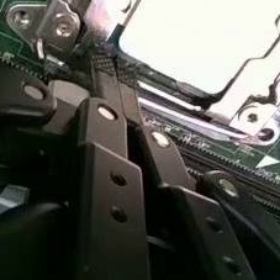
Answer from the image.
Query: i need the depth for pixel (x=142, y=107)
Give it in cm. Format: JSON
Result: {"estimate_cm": 16.7}
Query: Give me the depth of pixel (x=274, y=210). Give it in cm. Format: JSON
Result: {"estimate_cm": 19.8}
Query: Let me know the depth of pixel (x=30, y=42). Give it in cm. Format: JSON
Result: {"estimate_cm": 15.0}
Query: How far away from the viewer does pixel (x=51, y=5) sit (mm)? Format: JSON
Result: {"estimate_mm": 141}
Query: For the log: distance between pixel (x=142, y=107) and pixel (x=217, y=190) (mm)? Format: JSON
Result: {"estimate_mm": 57}
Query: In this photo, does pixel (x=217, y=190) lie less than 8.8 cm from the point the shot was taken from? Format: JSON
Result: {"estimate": false}
